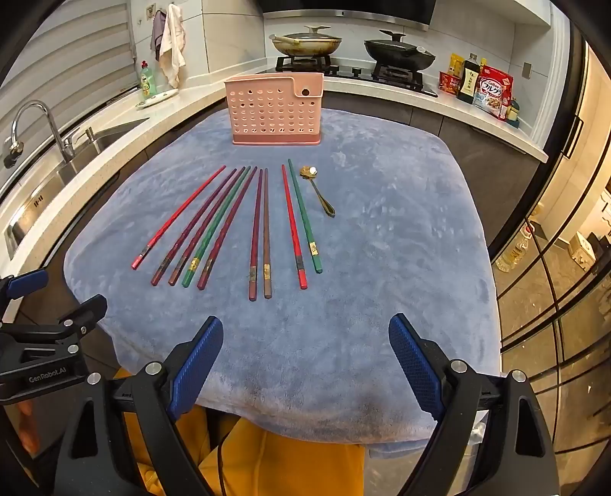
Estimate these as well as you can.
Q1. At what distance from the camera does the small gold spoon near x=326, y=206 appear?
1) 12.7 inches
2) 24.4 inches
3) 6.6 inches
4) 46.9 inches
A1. 1

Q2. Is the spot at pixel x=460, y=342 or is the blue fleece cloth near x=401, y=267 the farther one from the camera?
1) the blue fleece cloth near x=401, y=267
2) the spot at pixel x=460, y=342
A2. 1

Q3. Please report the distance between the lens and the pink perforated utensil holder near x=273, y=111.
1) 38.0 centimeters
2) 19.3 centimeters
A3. 1

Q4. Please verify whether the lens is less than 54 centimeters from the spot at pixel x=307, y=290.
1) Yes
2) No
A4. 1

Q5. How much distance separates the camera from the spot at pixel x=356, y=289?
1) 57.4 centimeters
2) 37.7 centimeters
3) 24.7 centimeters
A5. 3

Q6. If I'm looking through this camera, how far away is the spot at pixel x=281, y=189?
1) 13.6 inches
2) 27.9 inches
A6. 1

